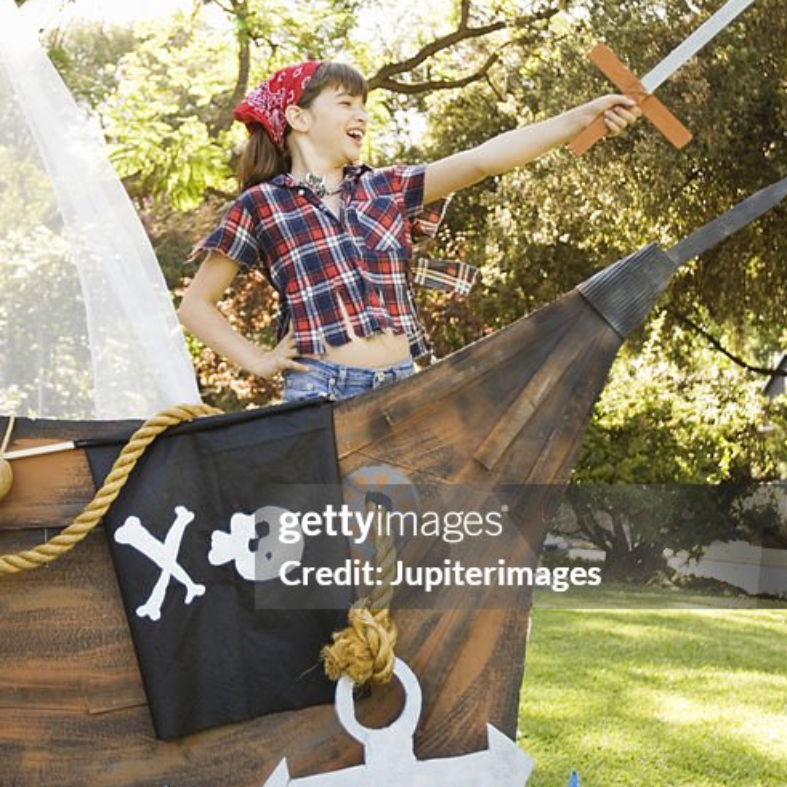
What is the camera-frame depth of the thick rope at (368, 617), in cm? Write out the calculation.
Edge pixels: (384, 516), (325, 674)
True size parallel to the image plane ≈ 24.9 cm
Apparent size = sqrt((384 - 325)^2 + (674 - 516)^2) = 169 px
Focal length ≈ 1320 px
Depth = focal length * true size / apparent size = 1320 * 24.9 / 169 = 194.5 cm
